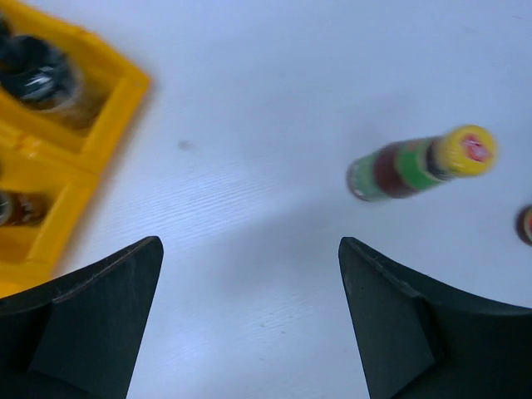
how far from the orange compartment tray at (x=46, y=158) are the gripper tips right now
257 mm
The tiny black-capped spice jar at (x=21, y=208) on the left side of the tool? Answer yes or no.
yes
What is the projected distance from the fingertips to the tiny black-capped spice jar at (x=21, y=208) along the approach direction?
118 mm
My fingers vs the yellow cap: how far apart, left to right?
right by 132 mm
Give the depth of the yellow cap relative to the camera.
200 mm
